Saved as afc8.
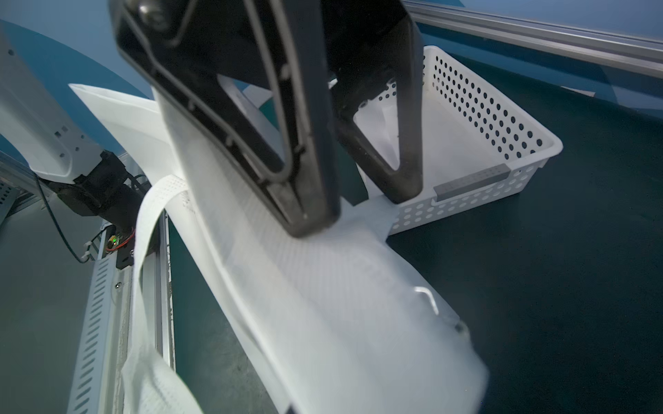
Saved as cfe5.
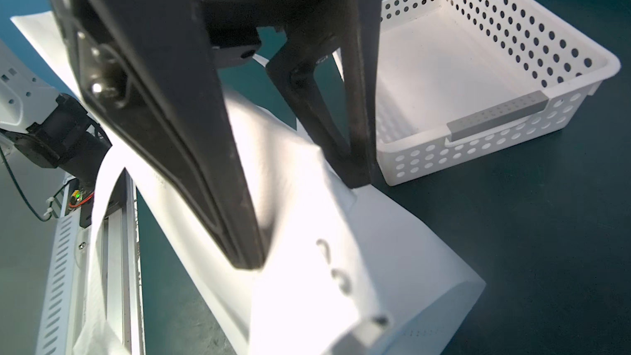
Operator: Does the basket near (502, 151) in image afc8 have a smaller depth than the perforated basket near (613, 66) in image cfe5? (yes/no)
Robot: No
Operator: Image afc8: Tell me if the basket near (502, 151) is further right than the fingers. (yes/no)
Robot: Yes
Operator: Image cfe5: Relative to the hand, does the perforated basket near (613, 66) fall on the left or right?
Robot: right
